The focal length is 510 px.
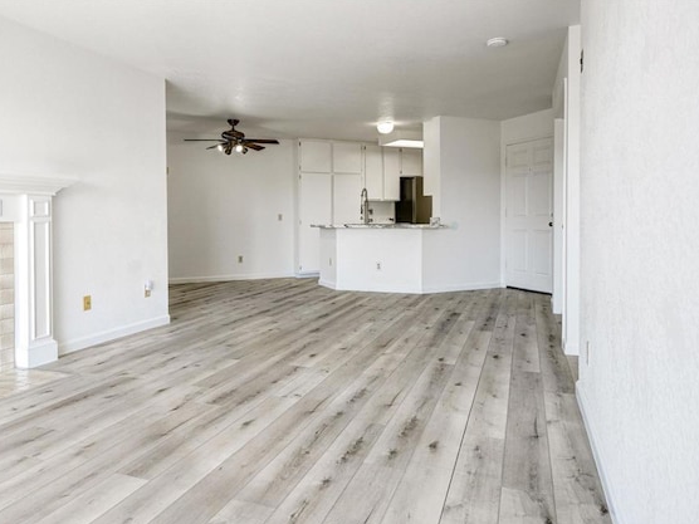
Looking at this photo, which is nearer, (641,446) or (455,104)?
(641,446)

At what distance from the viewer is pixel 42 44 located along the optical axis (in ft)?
11.6

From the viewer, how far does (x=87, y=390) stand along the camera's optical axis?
292 cm

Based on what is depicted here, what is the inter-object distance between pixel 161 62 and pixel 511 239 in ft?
16.2

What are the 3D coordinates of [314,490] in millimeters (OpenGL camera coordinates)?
(-122, -808, -1781)

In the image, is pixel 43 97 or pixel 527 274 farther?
pixel 527 274

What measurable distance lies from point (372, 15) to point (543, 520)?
3.07 metres

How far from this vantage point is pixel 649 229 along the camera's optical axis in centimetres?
117

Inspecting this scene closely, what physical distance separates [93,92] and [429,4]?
2649 millimetres

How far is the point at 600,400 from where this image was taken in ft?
6.34

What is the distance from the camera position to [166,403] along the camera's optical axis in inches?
105

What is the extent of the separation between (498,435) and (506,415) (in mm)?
259

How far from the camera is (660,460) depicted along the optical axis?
1.05m

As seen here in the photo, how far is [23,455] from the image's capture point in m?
2.08

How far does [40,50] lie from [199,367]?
2.49m

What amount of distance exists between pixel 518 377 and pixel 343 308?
9.10 feet

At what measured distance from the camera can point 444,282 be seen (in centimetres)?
686

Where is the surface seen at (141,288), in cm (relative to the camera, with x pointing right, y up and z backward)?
(-187, -24, -454)

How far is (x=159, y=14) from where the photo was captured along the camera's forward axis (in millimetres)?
3321

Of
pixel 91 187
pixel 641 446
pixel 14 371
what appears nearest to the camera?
pixel 641 446

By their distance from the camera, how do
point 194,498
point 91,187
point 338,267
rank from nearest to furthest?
point 194,498, point 91,187, point 338,267

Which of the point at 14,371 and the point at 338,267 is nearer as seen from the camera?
the point at 14,371

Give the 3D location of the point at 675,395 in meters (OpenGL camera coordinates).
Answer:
(0.61, -0.25, -0.95)
